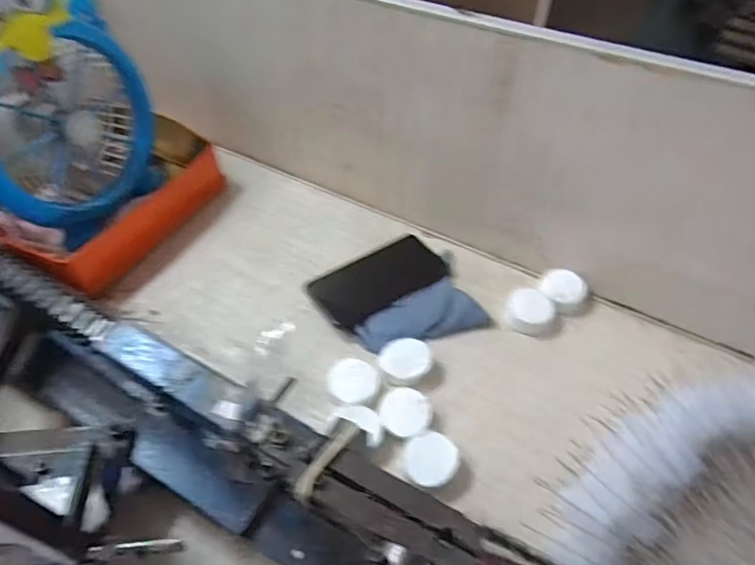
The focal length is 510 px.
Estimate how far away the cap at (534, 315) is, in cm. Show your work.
Edge pixels: (505, 312), (557, 312)
Physical span across the view ≈ 5.7 cm
Apparent span = 557 − 505 = 52 px
Depth = focal length × physical span / apparent span = 510 × 5.7 / 52 = 55.9 cm
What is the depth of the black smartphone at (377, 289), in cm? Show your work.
Edge pixels: (322, 312), (429, 248)
Physical span across the view ≈ 14.5 cm
Apparent span = √((429 − 322)² + (312 − 248)²) = 125 px
Depth = focal length × physical span / apparent span = 510 × 14.5 / 125 = 59.2 cm
